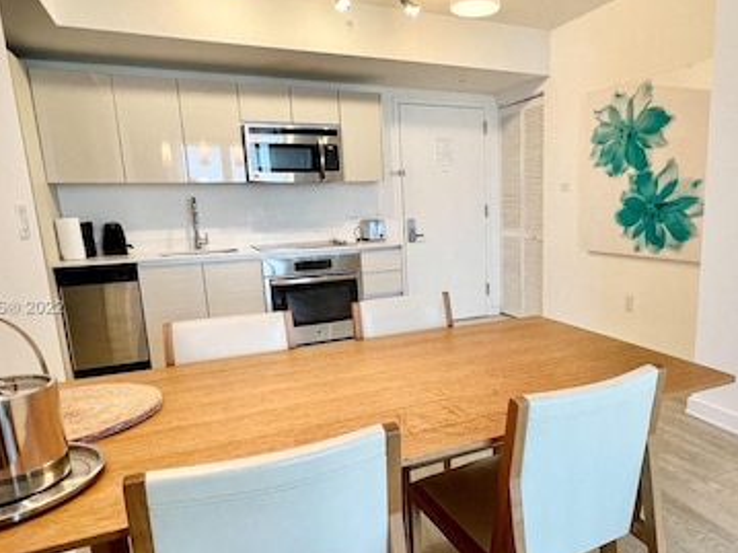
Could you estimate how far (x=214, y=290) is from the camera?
3884 millimetres

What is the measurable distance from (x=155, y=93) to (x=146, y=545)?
140 inches

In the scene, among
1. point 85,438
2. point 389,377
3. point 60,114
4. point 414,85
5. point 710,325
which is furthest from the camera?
point 414,85

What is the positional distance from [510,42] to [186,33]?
2.28 m

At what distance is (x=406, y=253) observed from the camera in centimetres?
451

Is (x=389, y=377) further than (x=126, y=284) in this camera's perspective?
No

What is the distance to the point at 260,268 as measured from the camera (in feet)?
13.0

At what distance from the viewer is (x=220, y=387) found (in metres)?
1.44

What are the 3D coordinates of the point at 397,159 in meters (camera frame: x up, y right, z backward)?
(1.03, 0.30, -4.76)

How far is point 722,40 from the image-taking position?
2319mm

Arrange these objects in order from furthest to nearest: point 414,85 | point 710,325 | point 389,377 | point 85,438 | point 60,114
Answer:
point 414,85 > point 60,114 > point 710,325 > point 389,377 > point 85,438

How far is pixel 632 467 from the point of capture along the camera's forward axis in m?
1.09

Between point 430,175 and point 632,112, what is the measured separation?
1951 millimetres

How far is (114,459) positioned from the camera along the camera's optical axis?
1.08m

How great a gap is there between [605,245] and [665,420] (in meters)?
1.46

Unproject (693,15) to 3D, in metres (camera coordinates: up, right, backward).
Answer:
(1.53, 1.91, -2.88)

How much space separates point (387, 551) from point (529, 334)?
102 cm

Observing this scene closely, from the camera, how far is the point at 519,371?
1.39 metres

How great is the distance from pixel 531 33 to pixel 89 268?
356 cm

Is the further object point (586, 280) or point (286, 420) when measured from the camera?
point (586, 280)

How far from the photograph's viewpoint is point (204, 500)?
2.55 feet

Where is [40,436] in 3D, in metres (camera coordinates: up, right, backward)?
(-0.27, -0.54, -0.98)

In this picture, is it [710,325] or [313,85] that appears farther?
[313,85]
